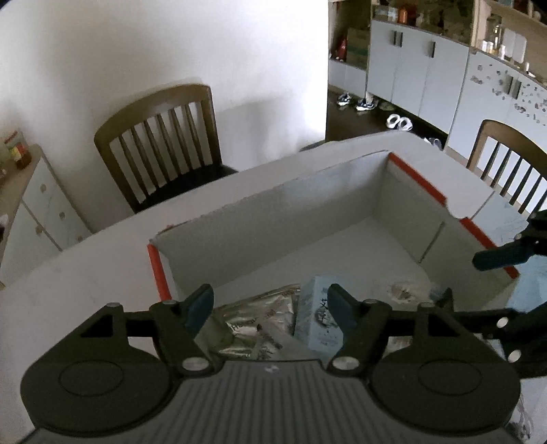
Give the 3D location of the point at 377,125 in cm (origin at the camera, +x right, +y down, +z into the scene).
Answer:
(96.4, -91.7, 205.4)

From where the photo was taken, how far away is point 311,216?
0.282 meters

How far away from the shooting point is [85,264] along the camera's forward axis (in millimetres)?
316

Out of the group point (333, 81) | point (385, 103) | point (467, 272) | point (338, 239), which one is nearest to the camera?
point (467, 272)

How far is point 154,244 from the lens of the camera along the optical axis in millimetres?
202

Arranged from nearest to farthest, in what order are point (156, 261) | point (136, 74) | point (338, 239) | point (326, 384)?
1. point (326, 384)
2. point (156, 261)
3. point (338, 239)
4. point (136, 74)

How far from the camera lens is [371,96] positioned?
7.279 feet

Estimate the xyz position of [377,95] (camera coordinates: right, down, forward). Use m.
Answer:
(1.031, -1.273, 2.096)

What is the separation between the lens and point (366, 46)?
1846 millimetres

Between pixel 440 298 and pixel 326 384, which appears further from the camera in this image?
pixel 440 298

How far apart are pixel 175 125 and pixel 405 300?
36.23 inches

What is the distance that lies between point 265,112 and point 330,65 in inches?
77.17

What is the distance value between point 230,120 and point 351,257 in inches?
35.23

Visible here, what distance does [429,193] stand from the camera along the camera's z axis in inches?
9.27

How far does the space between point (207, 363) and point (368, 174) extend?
27.2cm

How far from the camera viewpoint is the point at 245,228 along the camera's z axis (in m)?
0.246

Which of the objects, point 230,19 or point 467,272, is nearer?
point 467,272

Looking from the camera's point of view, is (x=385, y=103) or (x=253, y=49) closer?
(x=253, y=49)

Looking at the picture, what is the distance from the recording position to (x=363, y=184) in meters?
0.288

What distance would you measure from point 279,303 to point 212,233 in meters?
0.089

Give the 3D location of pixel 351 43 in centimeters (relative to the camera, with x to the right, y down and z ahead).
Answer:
(79.8, -181.2, 196.7)

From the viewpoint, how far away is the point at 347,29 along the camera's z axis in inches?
79.71

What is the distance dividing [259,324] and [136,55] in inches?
35.88
